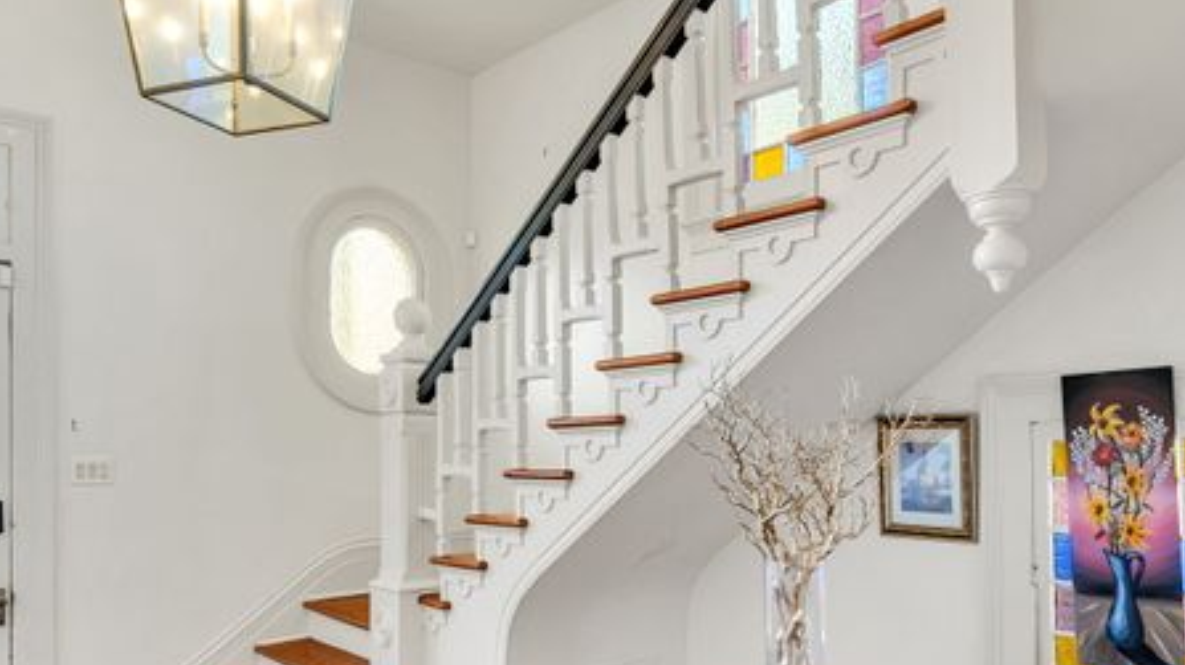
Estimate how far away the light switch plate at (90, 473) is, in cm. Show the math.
Endpoints: (72, 471), (113, 471)
Physical size ~ 16.7 cm
Apparent size = 113 - 72 = 41 px
Focal length ~ 910 px
Distance = focal length * physical size / apparent size = 910 * 16.7 / 41 = 370.7 cm
